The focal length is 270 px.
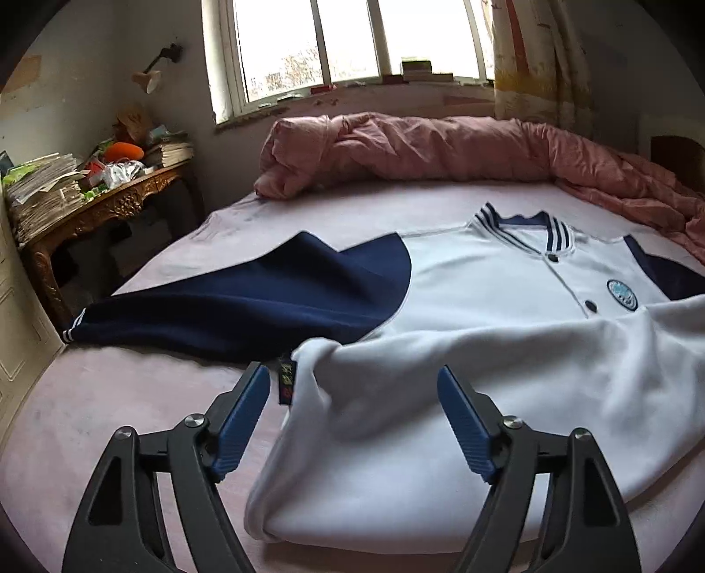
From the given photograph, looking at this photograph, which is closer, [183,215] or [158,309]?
[158,309]

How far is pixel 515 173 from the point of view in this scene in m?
0.662

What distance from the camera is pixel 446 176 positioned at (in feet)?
2.269

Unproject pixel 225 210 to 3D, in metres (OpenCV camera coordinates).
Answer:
(-0.358, -0.242, 0.694)

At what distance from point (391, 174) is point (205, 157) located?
966mm

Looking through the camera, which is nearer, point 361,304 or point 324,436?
point 324,436

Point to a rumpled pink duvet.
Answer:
[441,150]

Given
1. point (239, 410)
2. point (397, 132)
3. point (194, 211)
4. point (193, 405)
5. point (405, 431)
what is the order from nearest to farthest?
point (239, 410) < point (405, 431) < point (193, 405) < point (397, 132) < point (194, 211)

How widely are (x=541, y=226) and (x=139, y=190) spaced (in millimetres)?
1246

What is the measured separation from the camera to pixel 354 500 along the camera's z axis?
11.6cm

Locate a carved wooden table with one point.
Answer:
[110, 207]

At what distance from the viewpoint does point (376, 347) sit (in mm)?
162

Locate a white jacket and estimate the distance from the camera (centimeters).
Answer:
(485, 282), 27.8 centimeters

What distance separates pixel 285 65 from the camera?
93.7 cm

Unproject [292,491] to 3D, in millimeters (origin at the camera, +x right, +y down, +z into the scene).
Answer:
(-32, 108, 119)

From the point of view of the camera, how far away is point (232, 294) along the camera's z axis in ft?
1.031

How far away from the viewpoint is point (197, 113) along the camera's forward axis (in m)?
0.943

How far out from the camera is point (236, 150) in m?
1.046

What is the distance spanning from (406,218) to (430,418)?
14.99 inches

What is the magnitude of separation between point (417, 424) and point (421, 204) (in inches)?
18.80
